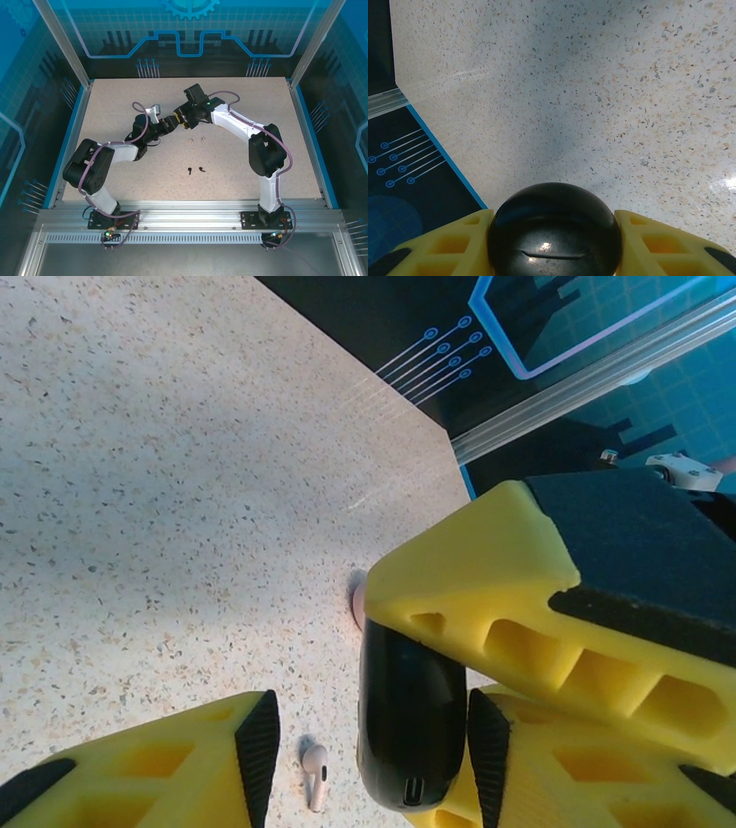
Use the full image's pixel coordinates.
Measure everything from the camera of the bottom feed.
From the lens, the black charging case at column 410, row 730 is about 8.2 cm away.
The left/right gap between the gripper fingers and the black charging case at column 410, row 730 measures 0.7 cm to the right.
